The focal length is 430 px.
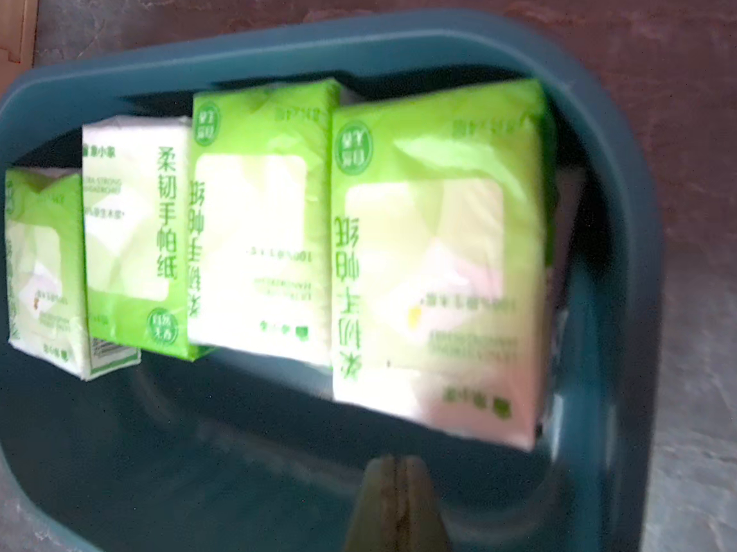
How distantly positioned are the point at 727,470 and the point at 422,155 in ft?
0.42

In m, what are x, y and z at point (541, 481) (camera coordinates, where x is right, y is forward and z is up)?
(0.060, 0.150, -0.065)

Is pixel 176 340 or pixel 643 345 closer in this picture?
pixel 643 345

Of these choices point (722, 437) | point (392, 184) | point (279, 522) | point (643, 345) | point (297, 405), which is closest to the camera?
point (643, 345)

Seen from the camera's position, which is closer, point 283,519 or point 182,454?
point 283,519

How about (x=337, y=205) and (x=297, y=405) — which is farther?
(x=297, y=405)

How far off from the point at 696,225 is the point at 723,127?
1.07 inches

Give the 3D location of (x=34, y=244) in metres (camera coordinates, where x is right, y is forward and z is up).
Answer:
(-0.128, 0.173, 0.012)

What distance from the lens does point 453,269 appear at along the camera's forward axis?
9.7 centimetres

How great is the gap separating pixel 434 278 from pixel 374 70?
53 mm

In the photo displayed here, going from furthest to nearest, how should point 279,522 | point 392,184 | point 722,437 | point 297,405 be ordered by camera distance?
point 297,405
point 279,522
point 722,437
point 392,184

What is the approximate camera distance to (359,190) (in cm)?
10.7

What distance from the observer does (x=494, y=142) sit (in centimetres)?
8.9

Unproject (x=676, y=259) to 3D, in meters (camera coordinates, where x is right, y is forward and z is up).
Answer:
(0.094, 0.127, 0.005)

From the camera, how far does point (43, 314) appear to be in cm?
17.9

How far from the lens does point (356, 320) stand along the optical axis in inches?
4.37

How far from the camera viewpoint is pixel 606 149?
76mm

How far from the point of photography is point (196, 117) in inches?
5.22

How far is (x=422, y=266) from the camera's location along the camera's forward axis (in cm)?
10.0

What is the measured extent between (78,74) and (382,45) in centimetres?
11.3

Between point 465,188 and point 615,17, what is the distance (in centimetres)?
8.6

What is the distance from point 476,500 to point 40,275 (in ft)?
0.60

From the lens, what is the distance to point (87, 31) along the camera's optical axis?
0.809ft
